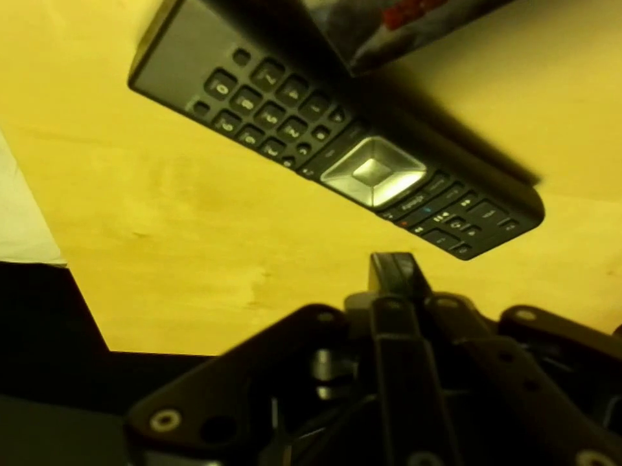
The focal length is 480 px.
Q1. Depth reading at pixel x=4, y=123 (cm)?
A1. About 20cm

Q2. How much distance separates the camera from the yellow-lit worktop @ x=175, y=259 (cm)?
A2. About 30cm

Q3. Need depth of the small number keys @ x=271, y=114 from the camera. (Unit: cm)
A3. About 17cm

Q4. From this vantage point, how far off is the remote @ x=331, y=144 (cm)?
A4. About 18cm

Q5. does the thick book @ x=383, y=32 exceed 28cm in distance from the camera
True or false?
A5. False

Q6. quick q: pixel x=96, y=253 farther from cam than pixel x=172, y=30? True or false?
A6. True

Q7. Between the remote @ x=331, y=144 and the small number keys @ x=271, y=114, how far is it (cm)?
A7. About 3cm

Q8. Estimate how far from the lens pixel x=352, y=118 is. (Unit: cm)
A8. About 17cm

